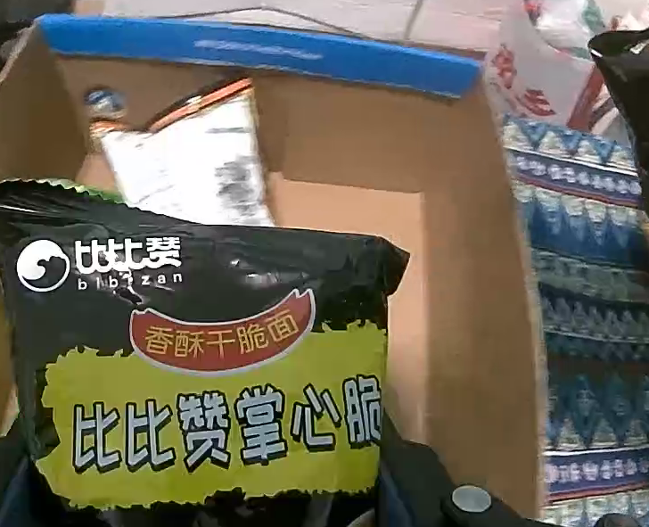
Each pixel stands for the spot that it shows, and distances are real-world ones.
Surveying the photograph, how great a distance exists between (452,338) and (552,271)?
11.5cm

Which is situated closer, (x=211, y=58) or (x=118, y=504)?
(x=118, y=504)

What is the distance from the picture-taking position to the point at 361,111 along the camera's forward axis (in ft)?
0.923

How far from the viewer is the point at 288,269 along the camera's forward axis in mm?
99

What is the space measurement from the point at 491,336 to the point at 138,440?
17.1cm

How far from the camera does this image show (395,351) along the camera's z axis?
0.970ft

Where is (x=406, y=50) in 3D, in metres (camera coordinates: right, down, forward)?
(0.042, -0.099, 0.245)

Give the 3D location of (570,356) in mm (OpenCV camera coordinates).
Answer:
(153, 56, 310)

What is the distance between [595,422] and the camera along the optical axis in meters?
0.297

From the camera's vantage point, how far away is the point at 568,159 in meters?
0.380

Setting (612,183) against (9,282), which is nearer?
(9,282)

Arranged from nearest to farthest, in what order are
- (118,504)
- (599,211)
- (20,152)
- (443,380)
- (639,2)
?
1. (118,504)
2. (20,152)
3. (443,380)
4. (599,211)
5. (639,2)

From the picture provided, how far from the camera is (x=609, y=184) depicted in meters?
0.386

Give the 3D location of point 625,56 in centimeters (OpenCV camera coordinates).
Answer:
(7.9, -5.0, 11.7)

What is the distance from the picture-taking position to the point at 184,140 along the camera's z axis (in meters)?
0.238

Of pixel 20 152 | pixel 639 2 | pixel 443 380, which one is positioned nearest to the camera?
pixel 20 152

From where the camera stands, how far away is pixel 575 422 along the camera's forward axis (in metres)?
0.291

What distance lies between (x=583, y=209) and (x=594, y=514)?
210 millimetres

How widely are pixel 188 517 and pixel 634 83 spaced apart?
5.41 inches

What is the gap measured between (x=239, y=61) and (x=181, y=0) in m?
0.721

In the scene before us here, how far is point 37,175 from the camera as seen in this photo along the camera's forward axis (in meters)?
0.252

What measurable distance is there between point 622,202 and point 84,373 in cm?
41.5
